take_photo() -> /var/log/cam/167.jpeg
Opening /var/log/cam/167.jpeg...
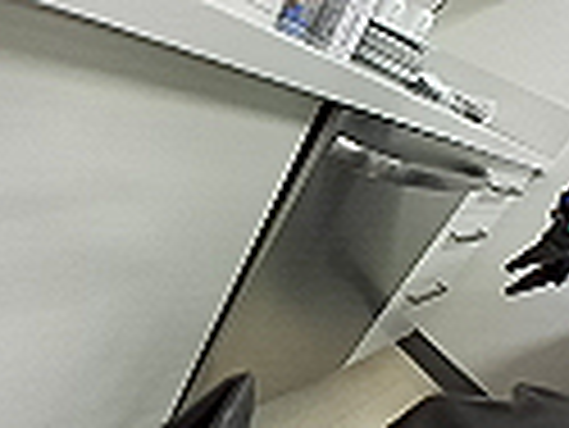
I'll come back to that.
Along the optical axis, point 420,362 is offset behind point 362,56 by 1.5 ft.
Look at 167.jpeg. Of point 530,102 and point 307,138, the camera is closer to point 307,138.
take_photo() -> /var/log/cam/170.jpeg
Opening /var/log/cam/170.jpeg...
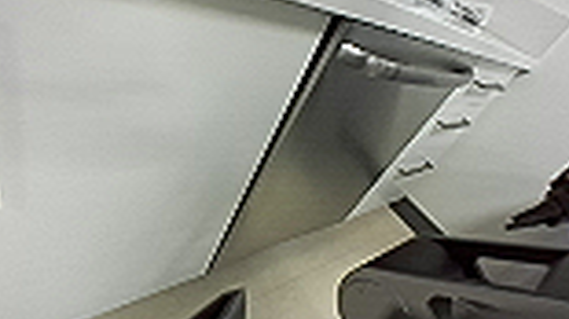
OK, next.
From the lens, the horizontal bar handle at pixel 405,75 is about 2.0 ft away.
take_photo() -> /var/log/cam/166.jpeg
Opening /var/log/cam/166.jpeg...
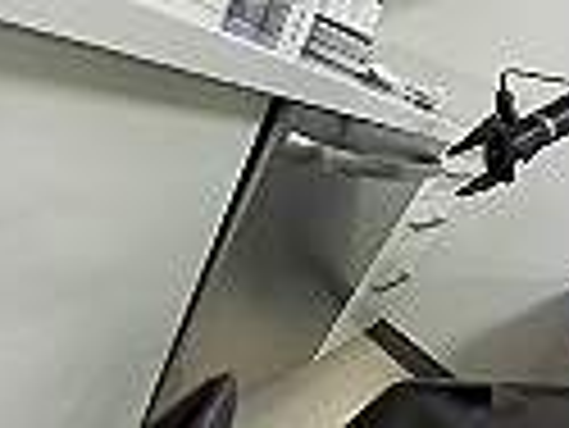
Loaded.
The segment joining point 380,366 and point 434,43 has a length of 3.9 ft.
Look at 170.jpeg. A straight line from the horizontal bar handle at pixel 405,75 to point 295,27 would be 0.8 ft long.
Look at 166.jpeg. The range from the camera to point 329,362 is 4.7 ft.
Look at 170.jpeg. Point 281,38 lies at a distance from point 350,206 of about 2.9 ft.
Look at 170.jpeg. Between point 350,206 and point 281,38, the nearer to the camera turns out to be point 281,38.
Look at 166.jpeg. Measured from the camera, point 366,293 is 4.1 ft away.
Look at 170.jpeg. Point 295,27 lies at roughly 1.5 ft from the camera.
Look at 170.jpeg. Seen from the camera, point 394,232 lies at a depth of 5.1 ft.
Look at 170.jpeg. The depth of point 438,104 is 3.2 ft.
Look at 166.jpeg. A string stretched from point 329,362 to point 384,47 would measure 3.8 ft.
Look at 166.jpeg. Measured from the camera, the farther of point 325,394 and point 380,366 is point 380,366.
